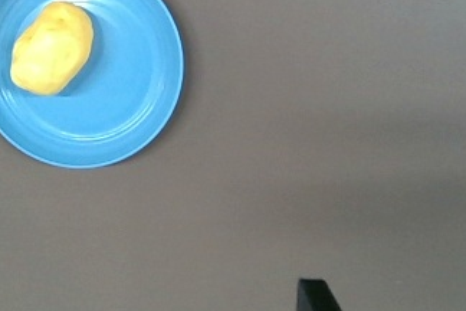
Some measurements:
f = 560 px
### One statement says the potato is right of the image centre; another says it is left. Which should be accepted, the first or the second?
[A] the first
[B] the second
[B] the second

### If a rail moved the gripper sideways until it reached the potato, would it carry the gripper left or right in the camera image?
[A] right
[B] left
[B] left

